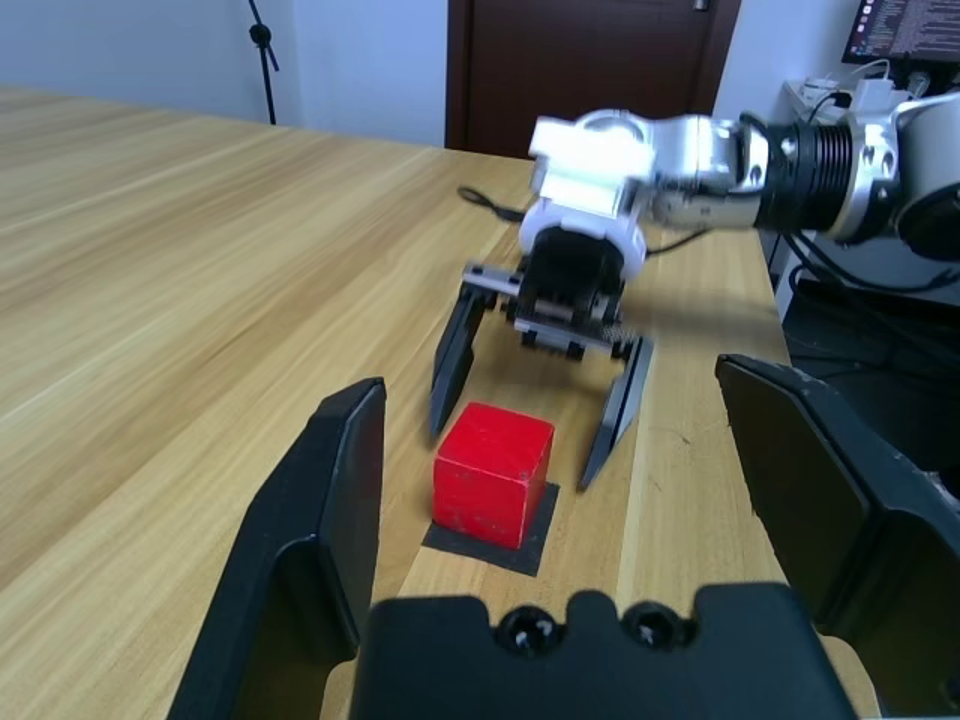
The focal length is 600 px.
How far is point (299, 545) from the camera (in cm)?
7.5
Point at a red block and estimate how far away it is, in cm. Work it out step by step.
Position in the image: (491, 461)
Opposite edges: (469, 534), (510, 411)
Apparent size = √((510 - 469)² + (534 - 411)²) = 130 px
Real size ≈ 5.5 cm
Distance from the camera = focal length · real size / apparent size = 600 · 5.5 / 130 = 25.4 cm
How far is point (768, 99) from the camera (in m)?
1.65
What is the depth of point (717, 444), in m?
0.32
